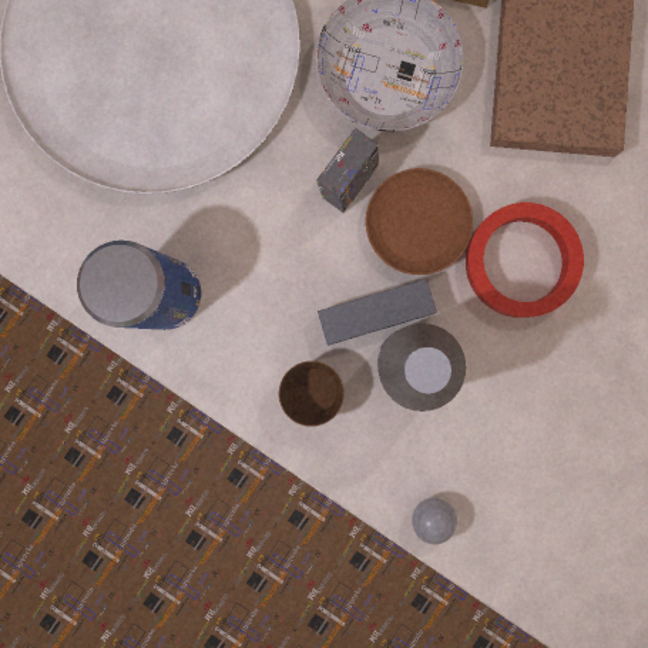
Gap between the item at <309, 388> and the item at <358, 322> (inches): 0.6
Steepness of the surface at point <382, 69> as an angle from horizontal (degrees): 0
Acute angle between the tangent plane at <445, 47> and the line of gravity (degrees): 42
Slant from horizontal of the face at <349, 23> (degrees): 48
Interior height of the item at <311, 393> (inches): 1.6
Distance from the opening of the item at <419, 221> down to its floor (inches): 0.5
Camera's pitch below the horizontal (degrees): 86
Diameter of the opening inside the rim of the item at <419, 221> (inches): 3.7
